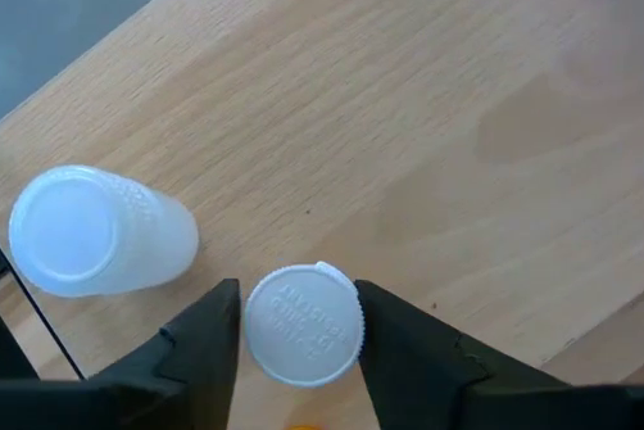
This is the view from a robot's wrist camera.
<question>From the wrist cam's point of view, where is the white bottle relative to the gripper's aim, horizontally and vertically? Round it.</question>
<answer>2 in left; 1 in up</answer>
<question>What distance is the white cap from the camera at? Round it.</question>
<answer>approximately 4 in</answer>
